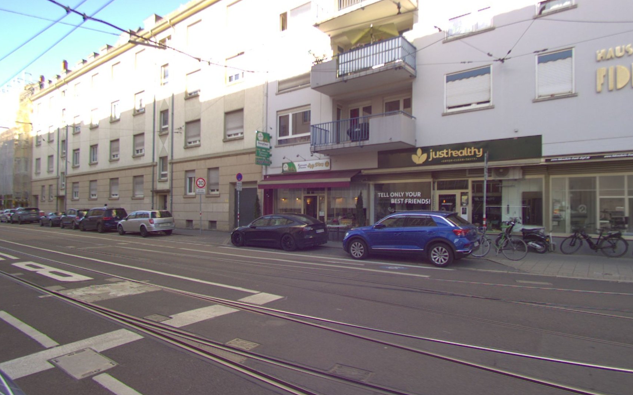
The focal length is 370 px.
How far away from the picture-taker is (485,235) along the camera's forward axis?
11.7 m

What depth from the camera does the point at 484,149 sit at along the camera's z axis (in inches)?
536

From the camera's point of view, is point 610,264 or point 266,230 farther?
point 266,230

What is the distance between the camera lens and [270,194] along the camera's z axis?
20146mm

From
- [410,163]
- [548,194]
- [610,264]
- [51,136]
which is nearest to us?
[610,264]

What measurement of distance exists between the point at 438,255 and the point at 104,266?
8964 mm

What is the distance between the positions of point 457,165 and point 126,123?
86.9ft

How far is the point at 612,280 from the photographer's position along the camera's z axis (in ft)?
27.2

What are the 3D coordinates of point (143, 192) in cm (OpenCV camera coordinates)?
(-1359, -37, 2836)

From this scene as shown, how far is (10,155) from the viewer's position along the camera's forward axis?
4336 centimetres

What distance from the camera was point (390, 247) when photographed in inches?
440

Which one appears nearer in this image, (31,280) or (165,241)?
(31,280)

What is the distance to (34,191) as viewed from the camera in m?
43.1

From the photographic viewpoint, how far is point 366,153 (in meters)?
16.4

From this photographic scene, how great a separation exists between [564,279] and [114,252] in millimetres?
12791

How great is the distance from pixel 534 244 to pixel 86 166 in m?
36.6

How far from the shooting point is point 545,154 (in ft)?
41.3

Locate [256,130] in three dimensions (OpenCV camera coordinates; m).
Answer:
(-3.35, -3.62, 20.62)

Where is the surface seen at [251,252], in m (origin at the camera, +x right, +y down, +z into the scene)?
(-2.42, 1.99, 13.68)

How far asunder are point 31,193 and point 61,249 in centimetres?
3963

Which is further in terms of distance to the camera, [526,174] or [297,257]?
[526,174]

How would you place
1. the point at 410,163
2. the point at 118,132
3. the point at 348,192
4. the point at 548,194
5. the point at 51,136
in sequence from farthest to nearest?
the point at 51,136 > the point at 118,132 > the point at 348,192 > the point at 410,163 > the point at 548,194

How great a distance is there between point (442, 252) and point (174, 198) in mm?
20189
